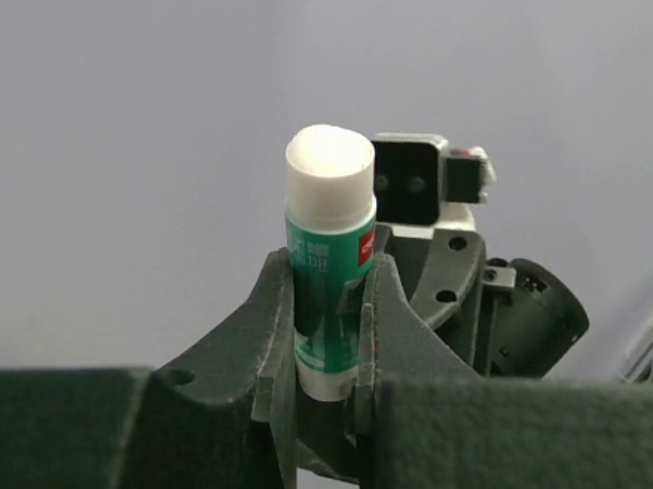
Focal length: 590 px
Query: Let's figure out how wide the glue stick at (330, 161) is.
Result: 0.7 inches
